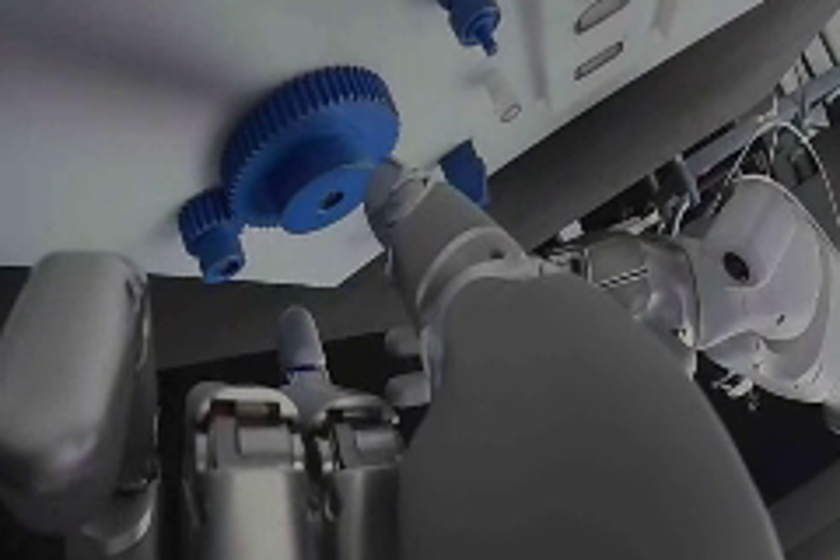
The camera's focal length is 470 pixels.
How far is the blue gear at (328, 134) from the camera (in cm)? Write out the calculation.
Physical size: about 5.8 cm
Edges: (240, 223), (381, 82)
Apparent size = sqrt((381 - 240)^2 + (223 - 82)^2) = 199 px
Depth = focal length * physical size / apparent size = 470 * 5.8 / 199 = 13.7 cm
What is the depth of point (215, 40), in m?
0.094
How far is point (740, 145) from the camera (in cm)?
112.2
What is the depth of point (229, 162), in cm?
13.0
